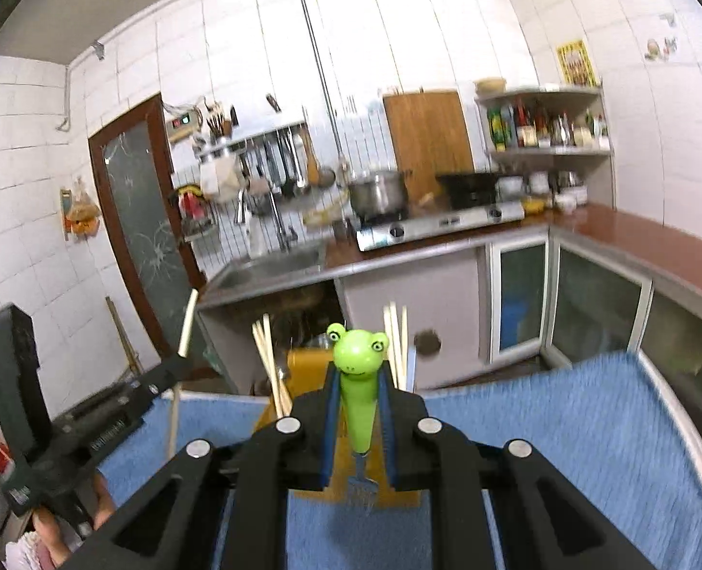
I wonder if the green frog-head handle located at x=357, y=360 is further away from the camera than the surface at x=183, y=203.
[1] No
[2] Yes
[1] No
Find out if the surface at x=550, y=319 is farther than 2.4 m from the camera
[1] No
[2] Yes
[1] No
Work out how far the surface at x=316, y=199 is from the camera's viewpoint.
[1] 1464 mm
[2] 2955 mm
[1] 1464 mm
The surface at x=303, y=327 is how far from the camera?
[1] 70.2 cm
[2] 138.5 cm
[2] 138.5 cm
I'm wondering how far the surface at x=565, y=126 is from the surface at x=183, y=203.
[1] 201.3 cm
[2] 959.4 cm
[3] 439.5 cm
[1] 201.3 cm
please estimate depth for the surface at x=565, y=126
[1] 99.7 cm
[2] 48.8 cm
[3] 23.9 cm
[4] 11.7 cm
[1] 99.7 cm
